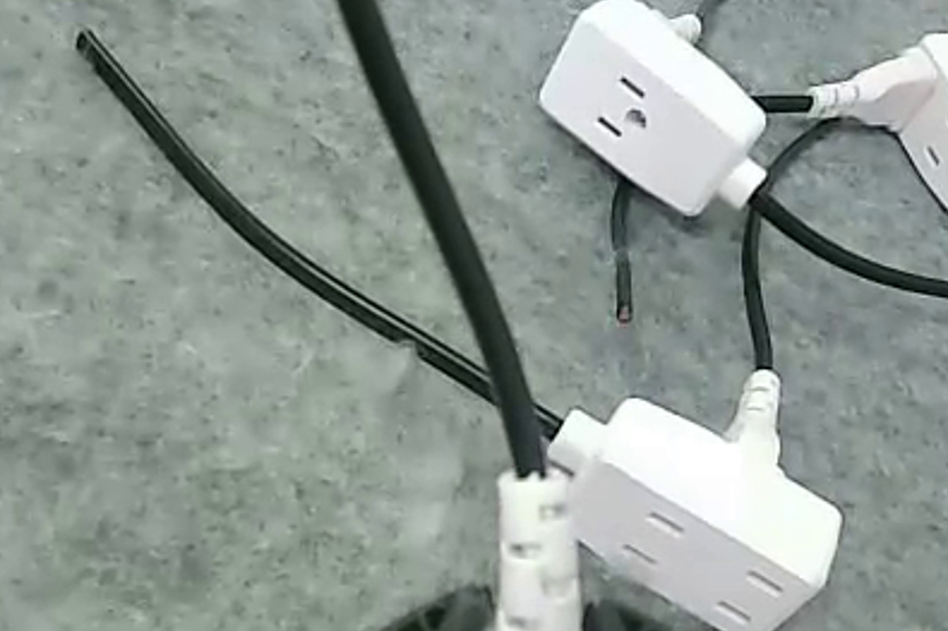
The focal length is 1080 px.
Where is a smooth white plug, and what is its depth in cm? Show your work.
Position in the image: (632, 89)
Edge pixels: (572, 31), (757, 181)
Size in the image = sqrt((757 - 572)^2 + (181 - 31)^2) = 238 px
True size: about 5.5 cm
Distance = focal length * true size / size in the image = 1080 * 5.5 / 238 = 25.0 cm
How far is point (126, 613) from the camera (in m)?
0.176
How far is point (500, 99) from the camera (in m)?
0.275
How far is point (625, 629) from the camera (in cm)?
12.5
